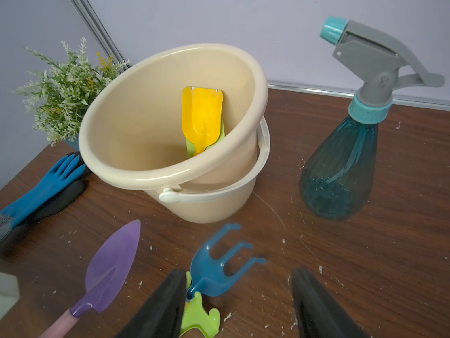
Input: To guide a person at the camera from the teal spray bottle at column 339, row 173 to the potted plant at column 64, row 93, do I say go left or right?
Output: left
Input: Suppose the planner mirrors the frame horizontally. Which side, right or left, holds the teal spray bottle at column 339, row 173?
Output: left
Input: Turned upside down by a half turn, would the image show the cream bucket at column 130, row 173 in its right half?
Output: yes
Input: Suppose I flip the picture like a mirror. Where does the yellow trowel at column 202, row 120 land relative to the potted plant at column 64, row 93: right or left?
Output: left
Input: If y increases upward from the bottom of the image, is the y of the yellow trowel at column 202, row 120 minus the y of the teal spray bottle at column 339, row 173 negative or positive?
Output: positive
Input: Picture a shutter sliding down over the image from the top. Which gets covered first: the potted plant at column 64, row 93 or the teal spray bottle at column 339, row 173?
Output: the potted plant
